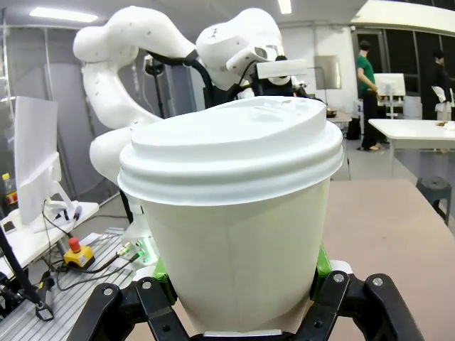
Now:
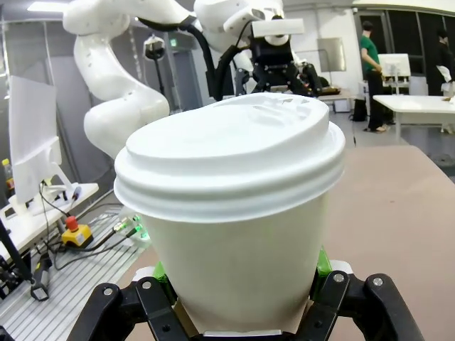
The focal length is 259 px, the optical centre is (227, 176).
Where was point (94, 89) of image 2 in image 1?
[101, 117]
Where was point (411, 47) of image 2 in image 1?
[407, 66]
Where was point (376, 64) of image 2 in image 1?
[372, 84]
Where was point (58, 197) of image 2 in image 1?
[59, 215]
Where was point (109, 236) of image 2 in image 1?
[112, 260]
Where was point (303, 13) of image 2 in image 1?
[301, 30]
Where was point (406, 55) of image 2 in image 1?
[401, 75]
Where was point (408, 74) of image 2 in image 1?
[403, 93]
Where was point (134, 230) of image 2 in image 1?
[137, 255]
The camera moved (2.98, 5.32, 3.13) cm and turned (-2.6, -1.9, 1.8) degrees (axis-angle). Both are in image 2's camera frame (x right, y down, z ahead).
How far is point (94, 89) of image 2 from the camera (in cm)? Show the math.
Match in image 1: (101, 117)
Lens distortion: too large to triangulate
Estimated depth ≈ 58.0 cm
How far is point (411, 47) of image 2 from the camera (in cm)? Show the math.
Match in image 1: (407, 66)
Lens distortion: too large to triangulate
Estimated depth ≈ 418.8 cm
